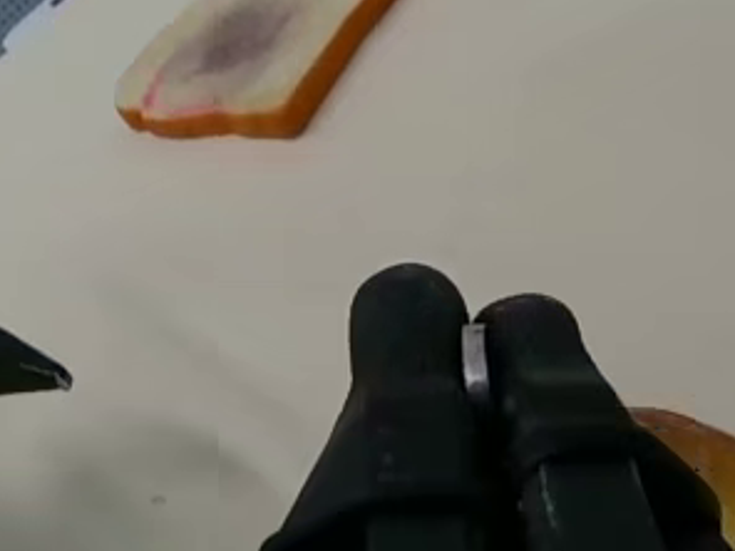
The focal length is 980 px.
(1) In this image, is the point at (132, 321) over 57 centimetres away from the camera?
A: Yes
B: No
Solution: B: No
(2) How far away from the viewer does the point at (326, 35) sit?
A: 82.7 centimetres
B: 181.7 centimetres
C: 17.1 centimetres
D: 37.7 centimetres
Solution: D: 37.7 centimetres
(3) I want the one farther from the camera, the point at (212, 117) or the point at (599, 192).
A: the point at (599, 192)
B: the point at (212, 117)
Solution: B: the point at (212, 117)
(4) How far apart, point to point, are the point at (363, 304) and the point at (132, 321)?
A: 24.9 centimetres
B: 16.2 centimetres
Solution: A: 24.9 centimetres
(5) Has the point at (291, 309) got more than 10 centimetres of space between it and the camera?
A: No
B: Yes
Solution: B: Yes
